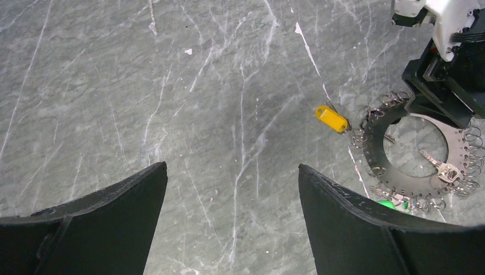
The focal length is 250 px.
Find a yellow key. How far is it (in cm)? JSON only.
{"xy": [329, 117], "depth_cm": 35.1}
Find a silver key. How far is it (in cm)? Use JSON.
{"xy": [448, 172], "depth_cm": 32.8}
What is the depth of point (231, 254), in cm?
31.8
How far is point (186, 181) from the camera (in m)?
0.343
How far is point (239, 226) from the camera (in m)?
0.326
